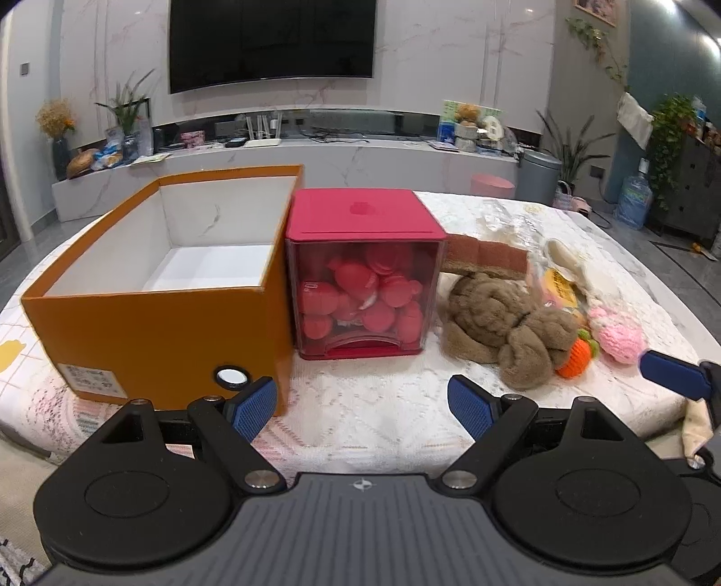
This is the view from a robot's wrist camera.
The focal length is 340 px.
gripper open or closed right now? open
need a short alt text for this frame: Robot gripper facing a table with boxes and soft toys
I'd like the distance from the camera to the orange box at 158,316. [m] Number only. 0.183
More than 0.43m between the camera and the red lidded container at 362,279? (yes/no) no
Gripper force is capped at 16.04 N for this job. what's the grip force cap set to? The grip force cap is 16.04 N.
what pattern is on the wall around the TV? grey marble-style veining
